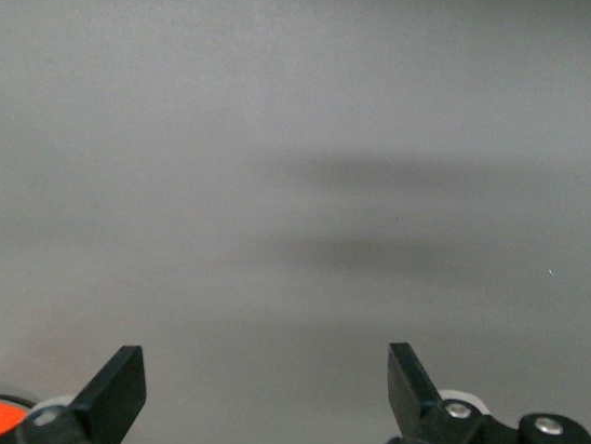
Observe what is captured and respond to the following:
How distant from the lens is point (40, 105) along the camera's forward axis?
0.434 metres

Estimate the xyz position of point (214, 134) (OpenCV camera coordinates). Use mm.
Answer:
(-85, -92, 439)

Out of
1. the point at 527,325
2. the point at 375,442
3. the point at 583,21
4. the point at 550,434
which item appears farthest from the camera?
the point at 375,442

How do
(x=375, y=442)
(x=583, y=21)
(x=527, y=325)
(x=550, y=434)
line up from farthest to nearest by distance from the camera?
1. (x=375, y=442)
2. (x=527, y=325)
3. (x=583, y=21)
4. (x=550, y=434)

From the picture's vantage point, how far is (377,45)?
0.407m

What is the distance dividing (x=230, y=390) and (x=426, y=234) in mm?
317

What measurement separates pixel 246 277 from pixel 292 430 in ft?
0.768

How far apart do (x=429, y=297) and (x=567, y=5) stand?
0.328 m

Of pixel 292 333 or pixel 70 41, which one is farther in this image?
pixel 292 333

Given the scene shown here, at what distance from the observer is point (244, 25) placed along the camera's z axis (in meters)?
0.403

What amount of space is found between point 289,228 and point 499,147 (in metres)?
0.240

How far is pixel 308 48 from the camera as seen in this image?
0.409 m

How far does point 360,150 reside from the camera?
1.445ft

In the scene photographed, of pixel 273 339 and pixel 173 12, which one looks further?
pixel 273 339

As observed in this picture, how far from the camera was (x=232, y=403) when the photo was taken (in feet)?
1.815

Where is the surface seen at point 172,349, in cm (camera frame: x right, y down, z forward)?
(-15.5, 16.0, 52.8)

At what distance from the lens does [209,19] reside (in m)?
0.403

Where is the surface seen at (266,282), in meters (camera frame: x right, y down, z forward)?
(-0.034, 0.071, 0.494)

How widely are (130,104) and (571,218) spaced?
0.491 m

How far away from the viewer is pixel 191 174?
17.85 inches

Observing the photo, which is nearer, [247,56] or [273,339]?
[247,56]

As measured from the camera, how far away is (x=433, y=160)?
0.442m

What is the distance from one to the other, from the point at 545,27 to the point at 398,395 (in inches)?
16.16
